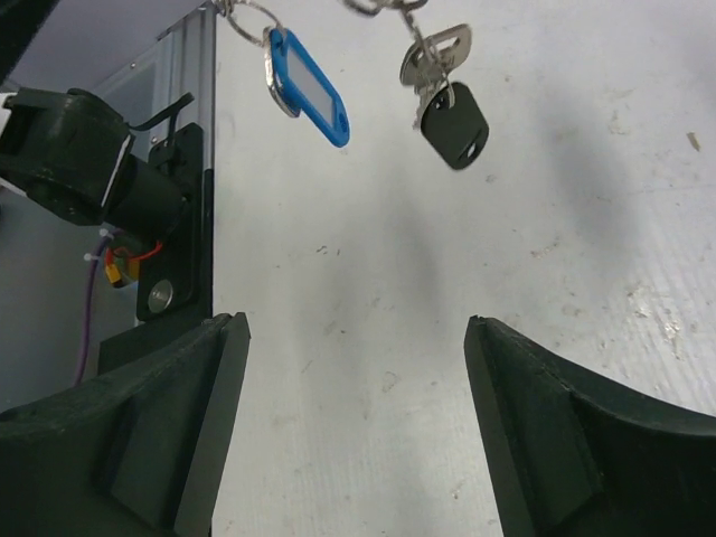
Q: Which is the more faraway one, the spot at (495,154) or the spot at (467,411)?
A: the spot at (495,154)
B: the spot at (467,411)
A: A
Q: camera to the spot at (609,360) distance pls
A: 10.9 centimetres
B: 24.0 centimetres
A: B
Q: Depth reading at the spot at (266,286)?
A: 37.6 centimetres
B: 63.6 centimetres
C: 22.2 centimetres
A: A
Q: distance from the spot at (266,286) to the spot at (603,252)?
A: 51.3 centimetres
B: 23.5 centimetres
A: B
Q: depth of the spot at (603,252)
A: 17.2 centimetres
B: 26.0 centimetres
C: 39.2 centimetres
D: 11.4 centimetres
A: B
